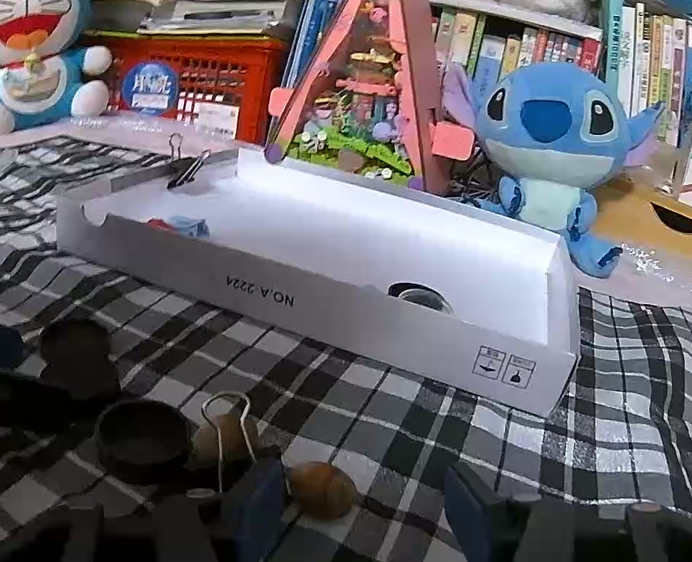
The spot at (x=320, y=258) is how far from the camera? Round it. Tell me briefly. Roughly 14 inches from the viewpoint.
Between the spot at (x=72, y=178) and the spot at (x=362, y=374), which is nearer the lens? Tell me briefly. The spot at (x=362, y=374).
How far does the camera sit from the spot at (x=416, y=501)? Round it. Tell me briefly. Looks like 7 inches.
